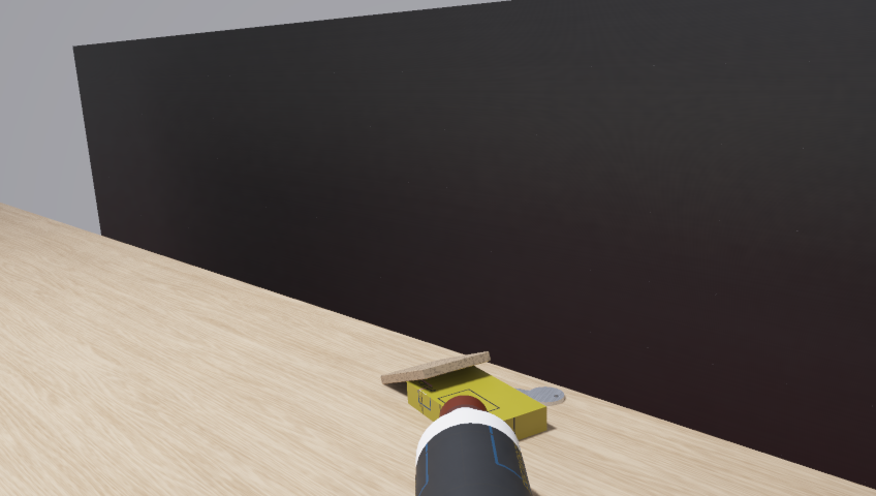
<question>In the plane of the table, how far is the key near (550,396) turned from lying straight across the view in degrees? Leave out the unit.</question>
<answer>8</answer>
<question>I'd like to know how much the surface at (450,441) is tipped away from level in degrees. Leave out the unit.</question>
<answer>20</answer>
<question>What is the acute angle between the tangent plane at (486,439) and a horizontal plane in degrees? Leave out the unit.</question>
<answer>16</answer>
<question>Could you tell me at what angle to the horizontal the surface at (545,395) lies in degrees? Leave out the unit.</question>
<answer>0</answer>
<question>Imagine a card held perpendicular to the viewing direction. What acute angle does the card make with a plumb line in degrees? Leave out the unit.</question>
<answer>14</answer>
